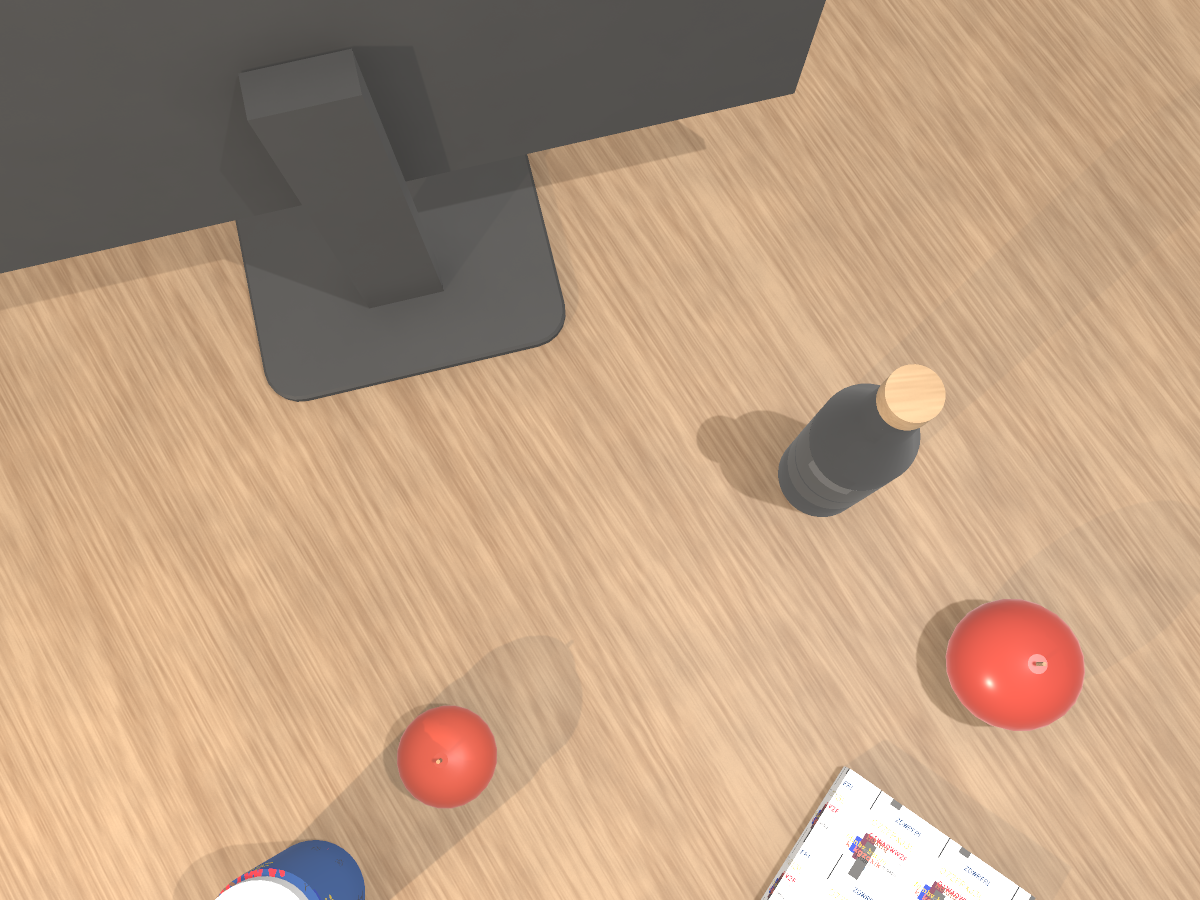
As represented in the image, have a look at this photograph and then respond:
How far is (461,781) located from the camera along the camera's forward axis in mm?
659

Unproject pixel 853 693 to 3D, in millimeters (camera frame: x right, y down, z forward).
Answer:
(172, 165, 722)

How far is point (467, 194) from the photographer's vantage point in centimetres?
78.3

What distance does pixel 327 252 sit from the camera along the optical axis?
77.5cm

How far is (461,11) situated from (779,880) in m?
0.548

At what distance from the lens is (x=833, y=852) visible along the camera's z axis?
68.4 centimetres

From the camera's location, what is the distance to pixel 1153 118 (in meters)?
0.806

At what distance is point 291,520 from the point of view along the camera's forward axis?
29.36 inches

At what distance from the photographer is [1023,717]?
657 millimetres

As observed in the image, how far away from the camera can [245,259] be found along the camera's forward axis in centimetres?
77.3

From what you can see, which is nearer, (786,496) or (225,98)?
(225,98)

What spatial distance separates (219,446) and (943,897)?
1.880 feet

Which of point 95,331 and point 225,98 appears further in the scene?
point 95,331

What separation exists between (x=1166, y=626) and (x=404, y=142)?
59.5 cm

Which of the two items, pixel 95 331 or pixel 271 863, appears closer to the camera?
pixel 271 863

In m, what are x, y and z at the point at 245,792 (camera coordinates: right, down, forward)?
(-0.236, 0.228, 0.710)

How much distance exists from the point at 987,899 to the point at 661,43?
0.559 m

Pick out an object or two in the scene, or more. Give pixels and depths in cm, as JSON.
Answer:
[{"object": "monitor", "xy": [348, 142], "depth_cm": 54.2}]
